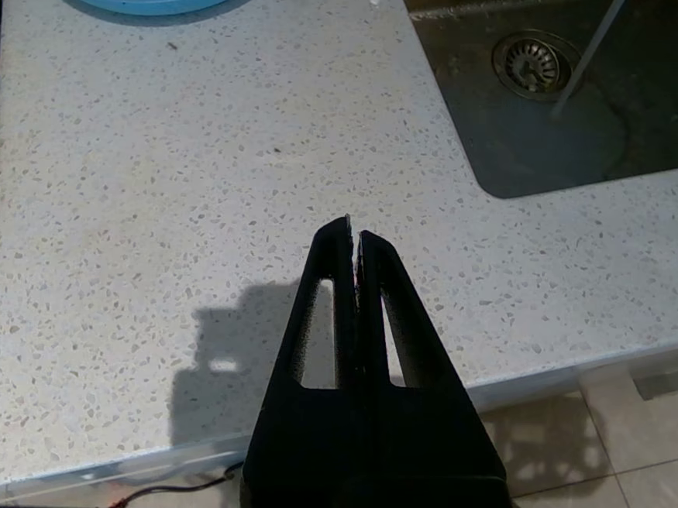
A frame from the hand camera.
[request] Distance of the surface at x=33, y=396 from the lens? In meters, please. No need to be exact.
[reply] 0.24 m
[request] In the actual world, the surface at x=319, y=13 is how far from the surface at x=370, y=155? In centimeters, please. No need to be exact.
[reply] 13 cm
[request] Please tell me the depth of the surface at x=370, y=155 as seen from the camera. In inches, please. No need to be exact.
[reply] 13 in
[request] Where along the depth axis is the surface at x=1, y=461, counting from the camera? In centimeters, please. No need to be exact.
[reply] 23 cm
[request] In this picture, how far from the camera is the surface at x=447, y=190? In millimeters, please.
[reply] 312 mm
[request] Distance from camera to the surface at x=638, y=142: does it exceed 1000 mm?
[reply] no
